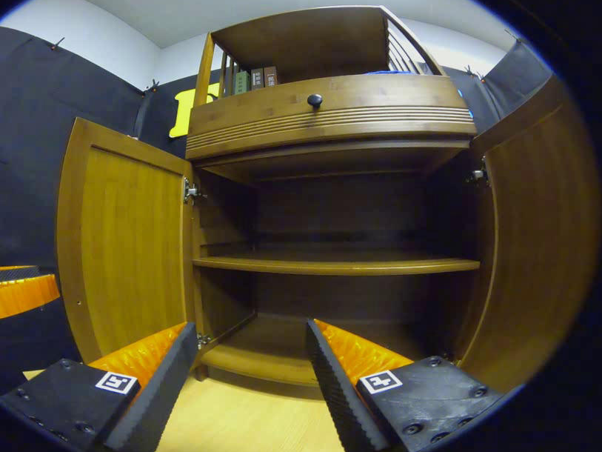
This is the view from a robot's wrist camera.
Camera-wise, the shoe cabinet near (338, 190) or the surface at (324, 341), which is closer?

The surface at (324, 341)

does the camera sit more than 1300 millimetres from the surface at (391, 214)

No

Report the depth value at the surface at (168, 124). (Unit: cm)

~93.3 centimetres

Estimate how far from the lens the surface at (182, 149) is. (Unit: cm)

~93.7 centimetres

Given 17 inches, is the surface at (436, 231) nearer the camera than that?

No

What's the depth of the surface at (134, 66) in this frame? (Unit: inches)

~40.2 inches

